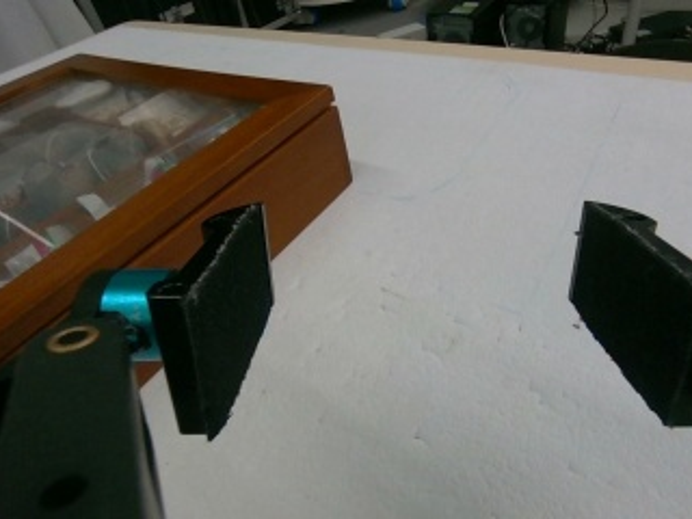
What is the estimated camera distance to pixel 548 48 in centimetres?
159.6

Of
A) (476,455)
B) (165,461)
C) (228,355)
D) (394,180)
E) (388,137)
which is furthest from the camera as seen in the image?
(388,137)

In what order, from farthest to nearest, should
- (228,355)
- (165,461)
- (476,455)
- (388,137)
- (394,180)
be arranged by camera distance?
(388,137) → (394,180) → (165,461) → (476,455) → (228,355)

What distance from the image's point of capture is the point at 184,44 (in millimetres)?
572

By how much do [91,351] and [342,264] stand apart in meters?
0.178

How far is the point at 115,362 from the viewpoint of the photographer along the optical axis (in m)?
0.067

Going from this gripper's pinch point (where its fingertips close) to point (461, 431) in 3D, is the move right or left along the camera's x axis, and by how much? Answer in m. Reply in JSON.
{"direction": "right", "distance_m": 0.023}

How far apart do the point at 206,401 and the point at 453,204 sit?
206 mm

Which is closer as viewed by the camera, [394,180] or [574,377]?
[574,377]

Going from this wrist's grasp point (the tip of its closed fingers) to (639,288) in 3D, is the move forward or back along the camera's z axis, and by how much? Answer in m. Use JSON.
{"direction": "back", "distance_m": 0.027}

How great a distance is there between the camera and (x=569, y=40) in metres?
2.055

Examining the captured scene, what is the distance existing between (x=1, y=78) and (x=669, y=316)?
738 millimetres

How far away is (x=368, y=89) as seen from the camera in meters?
0.395

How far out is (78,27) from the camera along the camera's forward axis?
1.733 metres

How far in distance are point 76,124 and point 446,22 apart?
1487 millimetres

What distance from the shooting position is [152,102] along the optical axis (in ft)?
1.012

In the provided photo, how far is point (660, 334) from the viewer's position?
0.079m

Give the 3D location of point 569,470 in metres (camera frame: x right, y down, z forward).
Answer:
(0.073, 0.069, 0.146)

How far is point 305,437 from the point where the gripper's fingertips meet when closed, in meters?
0.093

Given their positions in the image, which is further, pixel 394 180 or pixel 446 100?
pixel 446 100

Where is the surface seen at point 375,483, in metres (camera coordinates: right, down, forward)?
(0.010, 0.076, 0.158)

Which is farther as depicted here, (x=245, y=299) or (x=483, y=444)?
(x=483, y=444)

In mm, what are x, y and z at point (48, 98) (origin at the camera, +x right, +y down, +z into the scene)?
(-207, -113, 343)

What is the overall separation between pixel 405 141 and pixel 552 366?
199 millimetres

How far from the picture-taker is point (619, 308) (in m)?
0.091

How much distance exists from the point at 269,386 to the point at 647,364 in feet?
0.487

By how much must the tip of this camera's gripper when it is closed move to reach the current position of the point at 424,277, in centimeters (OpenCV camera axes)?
(2.0, 0.0, 11.1)
